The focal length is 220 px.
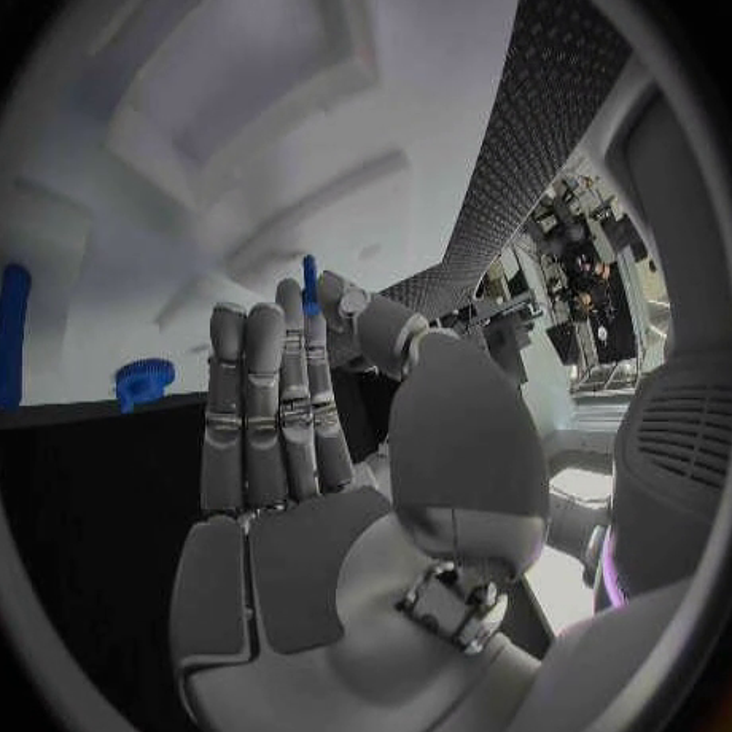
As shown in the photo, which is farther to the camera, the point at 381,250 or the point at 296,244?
the point at 381,250

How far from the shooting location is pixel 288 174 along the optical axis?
74mm

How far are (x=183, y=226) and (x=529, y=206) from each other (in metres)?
0.305

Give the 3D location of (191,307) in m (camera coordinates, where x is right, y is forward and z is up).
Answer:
(-0.119, 0.115, 0.032)

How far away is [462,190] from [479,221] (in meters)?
0.079

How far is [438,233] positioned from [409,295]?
151 mm

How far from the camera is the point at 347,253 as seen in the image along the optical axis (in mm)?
145

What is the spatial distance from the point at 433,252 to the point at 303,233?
0.494ft

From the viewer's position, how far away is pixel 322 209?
9.6 centimetres

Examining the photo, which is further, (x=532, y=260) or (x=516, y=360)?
(x=532, y=260)

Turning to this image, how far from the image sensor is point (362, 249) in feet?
0.484

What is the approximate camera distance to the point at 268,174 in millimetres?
70

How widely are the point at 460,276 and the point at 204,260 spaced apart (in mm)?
359

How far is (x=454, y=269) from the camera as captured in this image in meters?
0.294

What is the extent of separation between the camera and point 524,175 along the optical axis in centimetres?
12.8

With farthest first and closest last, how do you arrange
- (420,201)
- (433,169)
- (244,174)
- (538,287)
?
(538,287) → (420,201) → (433,169) → (244,174)

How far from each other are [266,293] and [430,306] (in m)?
0.385

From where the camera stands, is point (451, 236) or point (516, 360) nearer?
point (451, 236)

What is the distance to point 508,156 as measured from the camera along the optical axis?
0.346ft

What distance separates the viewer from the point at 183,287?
0.315 feet

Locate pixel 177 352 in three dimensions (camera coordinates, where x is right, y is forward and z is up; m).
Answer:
(-0.175, 0.152, 0.010)

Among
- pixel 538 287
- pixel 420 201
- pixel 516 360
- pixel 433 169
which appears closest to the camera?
pixel 433 169

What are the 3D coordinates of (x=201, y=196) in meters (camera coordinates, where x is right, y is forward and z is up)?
(-0.066, 0.060, 0.056)
